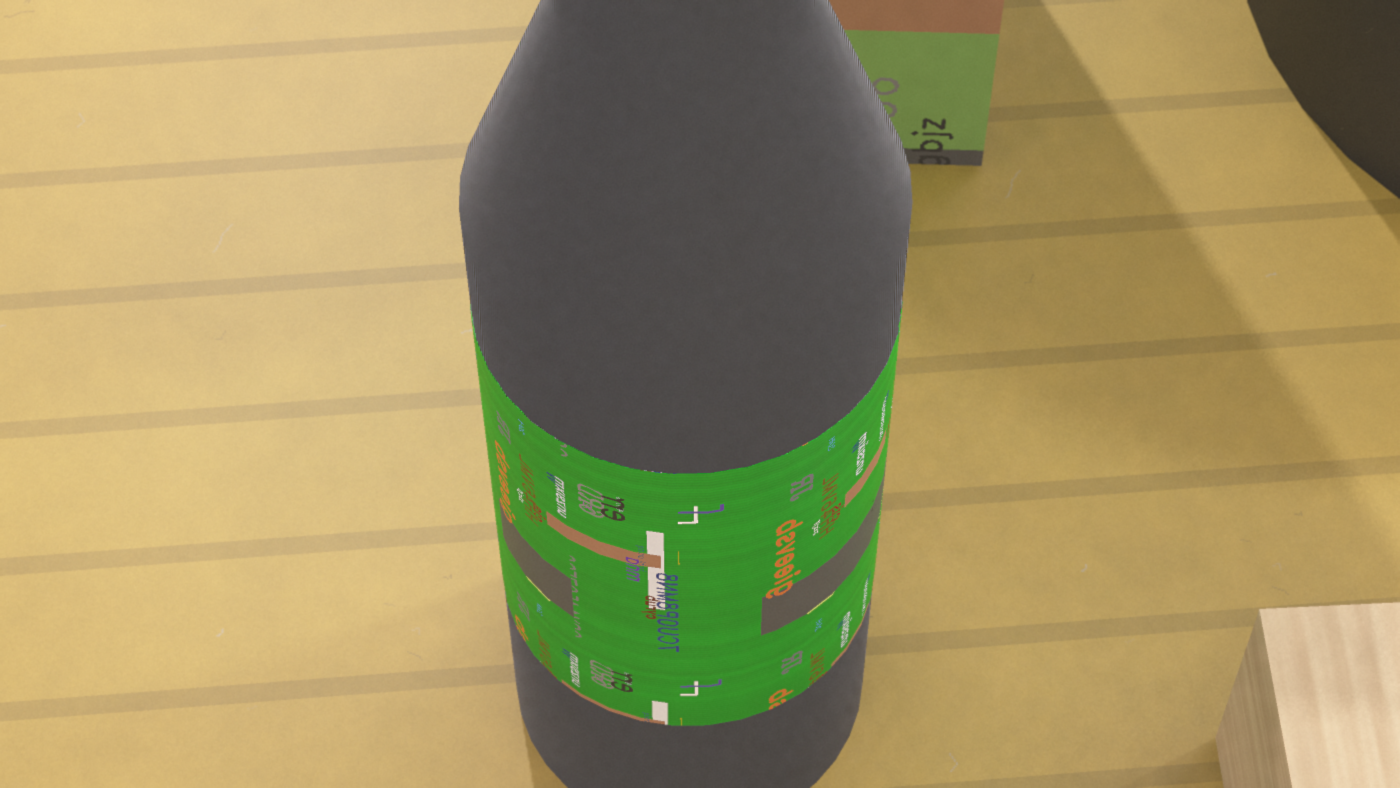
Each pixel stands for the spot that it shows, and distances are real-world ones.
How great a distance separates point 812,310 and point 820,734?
0.12 m

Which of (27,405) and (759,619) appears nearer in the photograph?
(759,619)

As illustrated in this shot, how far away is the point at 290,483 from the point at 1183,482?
0.529 feet

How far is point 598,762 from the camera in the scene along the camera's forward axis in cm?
45.9

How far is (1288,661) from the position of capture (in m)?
0.44

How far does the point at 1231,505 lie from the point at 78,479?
0.682 ft

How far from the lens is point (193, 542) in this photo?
1.651ft

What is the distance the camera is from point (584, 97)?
337 millimetres

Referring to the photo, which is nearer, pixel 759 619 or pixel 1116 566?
pixel 759 619

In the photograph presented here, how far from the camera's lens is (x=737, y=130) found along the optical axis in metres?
0.34

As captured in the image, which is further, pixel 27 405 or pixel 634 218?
pixel 27 405

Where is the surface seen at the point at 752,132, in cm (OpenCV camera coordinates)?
(0.6, -3.1, 33.7)

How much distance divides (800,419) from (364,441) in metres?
0.16

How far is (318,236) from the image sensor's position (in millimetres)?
540

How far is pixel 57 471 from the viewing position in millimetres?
511

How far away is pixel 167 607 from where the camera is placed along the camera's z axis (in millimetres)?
496

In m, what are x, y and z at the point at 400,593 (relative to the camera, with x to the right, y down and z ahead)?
(-0.053, 0.035, 0.497)

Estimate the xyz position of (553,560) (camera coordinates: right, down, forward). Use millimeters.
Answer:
(-21, 24, 410)

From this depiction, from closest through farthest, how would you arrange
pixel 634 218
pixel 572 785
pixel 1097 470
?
1. pixel 634 218
2. pixel 572 785
3. pixel 1097 470

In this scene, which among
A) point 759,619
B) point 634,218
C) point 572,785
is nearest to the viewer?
point 634,218

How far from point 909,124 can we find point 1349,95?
84mm

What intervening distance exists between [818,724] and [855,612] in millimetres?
27

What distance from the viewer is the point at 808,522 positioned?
0.40m
